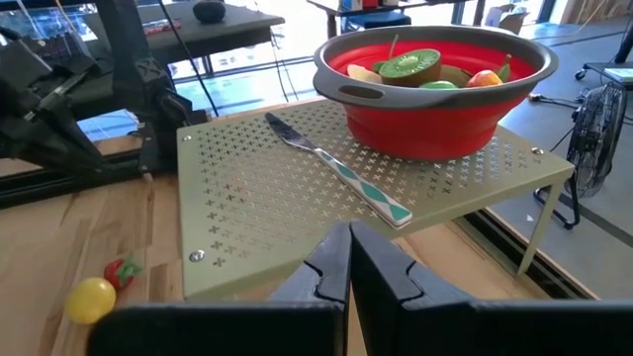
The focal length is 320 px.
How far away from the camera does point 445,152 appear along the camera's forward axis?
0.263 meters

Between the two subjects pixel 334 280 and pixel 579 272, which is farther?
pixel 579 272

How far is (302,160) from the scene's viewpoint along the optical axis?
292 mm

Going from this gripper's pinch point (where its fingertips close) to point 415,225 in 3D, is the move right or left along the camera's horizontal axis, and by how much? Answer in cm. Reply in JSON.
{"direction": "right", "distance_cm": 5.6}

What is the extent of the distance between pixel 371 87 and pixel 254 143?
14.7cm

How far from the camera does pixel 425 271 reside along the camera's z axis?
0.227 ft

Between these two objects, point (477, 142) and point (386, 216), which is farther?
point (477, 142)

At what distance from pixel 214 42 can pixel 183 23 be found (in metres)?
0.127

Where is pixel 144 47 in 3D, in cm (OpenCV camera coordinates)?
(-26.4, -19.3, 47.1)

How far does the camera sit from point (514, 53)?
11.70 inches

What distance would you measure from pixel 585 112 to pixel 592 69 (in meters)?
1.991

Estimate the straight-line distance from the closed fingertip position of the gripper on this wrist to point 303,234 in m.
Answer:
0.113

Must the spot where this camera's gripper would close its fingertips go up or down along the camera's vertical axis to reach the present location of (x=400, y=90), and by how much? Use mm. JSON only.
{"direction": "up", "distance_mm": 76}

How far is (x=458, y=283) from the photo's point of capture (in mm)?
357

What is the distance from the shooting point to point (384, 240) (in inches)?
3.45

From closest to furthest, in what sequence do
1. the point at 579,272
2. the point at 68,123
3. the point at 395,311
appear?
1. the point at 395,311
2. the point at 68,123
3. the point at 579,272

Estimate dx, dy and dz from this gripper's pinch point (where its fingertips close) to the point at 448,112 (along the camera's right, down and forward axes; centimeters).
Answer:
(7.6, -6.4, 11.1)

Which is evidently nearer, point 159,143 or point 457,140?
point 457,140

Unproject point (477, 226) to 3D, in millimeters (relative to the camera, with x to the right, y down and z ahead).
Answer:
(203, 65, 420)

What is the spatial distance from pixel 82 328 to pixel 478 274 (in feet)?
1.430

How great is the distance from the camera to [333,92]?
0.728 feet

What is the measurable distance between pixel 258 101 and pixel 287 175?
109.29 inches

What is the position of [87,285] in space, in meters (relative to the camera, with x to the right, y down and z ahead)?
(-0.248, 0.113, 0.333)

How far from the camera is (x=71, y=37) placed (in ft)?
3.237

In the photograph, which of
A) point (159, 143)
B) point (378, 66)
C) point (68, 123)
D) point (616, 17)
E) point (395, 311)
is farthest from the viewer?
point (616, 17)

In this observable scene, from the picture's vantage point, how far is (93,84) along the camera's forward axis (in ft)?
2.460

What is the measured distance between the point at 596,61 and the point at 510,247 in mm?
3940
